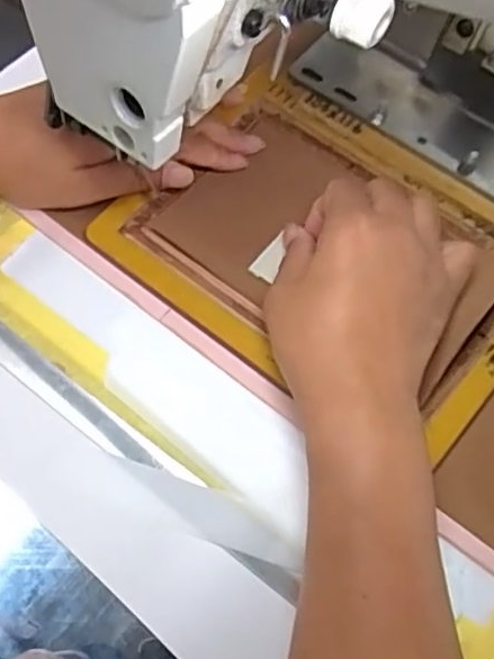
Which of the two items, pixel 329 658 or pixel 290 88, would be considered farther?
pixel 290 88

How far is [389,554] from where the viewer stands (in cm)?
24.6

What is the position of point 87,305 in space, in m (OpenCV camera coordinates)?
(-0.091, -0.011, 0.351)

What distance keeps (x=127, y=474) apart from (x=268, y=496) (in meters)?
0.07

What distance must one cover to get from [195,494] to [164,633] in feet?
0.22

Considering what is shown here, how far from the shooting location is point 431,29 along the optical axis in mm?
419

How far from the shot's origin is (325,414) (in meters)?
0.28

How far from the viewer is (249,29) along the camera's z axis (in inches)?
10.66

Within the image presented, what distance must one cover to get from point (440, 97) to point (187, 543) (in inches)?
12.60

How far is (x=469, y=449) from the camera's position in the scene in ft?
1.11

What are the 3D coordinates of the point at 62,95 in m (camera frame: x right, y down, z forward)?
(-0.087, -0.105, 0.301)

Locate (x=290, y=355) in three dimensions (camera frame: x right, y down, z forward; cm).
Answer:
(1.9, 1.5, 30.3)

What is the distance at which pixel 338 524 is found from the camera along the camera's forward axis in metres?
0.26

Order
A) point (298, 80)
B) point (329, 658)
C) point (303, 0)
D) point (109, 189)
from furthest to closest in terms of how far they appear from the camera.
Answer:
1. point (298, 80)
2. point (109, 189)
3. point (303, 0)
4. point (329, 658)

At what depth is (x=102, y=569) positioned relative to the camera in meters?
0.28

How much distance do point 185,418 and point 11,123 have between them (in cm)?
18.2

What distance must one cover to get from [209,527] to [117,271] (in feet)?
0.51

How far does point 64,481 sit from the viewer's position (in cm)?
30.2

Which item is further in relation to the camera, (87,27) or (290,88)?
(290,88)

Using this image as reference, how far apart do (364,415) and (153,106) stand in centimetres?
15.3

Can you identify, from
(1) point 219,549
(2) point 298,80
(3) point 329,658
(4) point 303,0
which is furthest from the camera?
(2) point 298,80

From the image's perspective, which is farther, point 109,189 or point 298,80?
point 298,80

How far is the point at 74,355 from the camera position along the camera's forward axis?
13.19 inches
